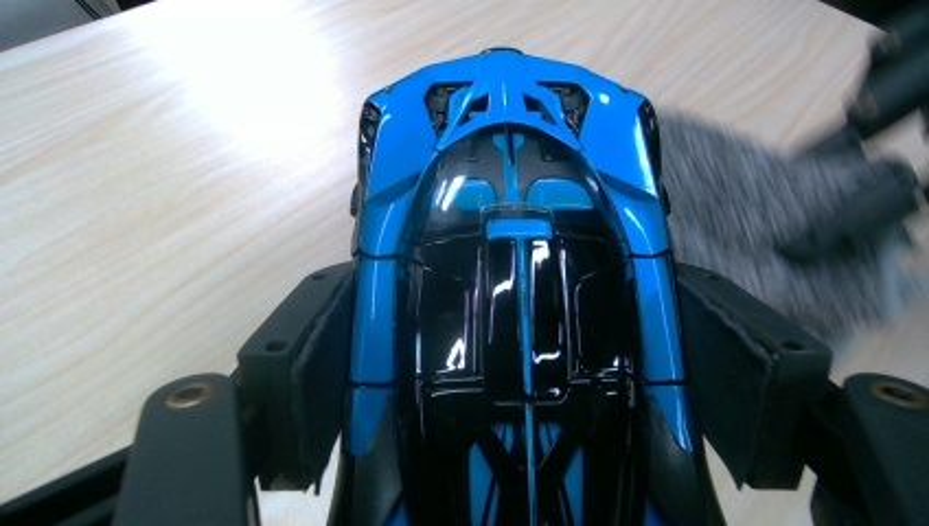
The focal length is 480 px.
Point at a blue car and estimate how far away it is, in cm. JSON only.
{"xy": [518, 424], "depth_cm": 7.0}
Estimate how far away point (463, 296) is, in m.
0.08
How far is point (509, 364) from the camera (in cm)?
7.3
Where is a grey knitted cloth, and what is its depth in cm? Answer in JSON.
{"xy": [750, 193], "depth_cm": 14.9}
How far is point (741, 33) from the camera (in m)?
0.35
